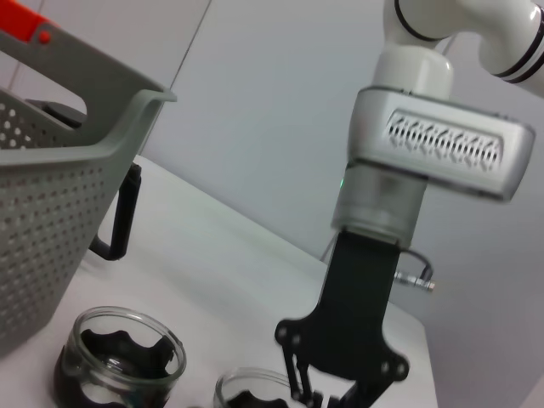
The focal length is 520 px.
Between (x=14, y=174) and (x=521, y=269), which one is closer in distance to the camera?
(x=14, y=174)

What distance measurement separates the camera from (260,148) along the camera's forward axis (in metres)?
0.916

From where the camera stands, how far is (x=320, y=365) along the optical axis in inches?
13.23

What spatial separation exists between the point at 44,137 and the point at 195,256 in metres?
0.278

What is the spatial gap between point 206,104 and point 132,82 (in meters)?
0.565

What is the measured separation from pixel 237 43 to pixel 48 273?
26.50 inches

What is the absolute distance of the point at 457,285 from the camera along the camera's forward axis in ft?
2.813

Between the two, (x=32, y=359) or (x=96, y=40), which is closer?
(x=32, y=359)

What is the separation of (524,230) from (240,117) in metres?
0.502

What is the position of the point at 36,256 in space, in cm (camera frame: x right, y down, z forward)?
(-12.6, 2.7, 28.7)

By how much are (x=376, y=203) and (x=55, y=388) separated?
0.756 feet

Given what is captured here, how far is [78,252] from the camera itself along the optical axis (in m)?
0.344

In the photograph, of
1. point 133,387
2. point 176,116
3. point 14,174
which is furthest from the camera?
point 176,116

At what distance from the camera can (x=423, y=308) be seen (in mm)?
877

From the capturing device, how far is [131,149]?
325mm

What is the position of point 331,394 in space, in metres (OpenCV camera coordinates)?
(0.062, 0.178, 0.495)

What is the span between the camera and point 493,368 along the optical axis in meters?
0.860

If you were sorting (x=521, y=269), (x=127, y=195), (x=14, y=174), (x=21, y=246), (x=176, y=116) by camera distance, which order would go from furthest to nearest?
(x=176, y=116) > (x=521, y=269) > (x=127, y=195) > (x=21, y=246) > (x=14, y=174)

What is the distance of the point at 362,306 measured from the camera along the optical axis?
1.106 ft

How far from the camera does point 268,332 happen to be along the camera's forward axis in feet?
1.794

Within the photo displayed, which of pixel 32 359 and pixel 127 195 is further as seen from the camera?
pixel 127 195

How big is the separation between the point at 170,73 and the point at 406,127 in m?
0.690

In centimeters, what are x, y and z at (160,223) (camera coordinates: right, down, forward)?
(-13.8, 2.1, 67.7)
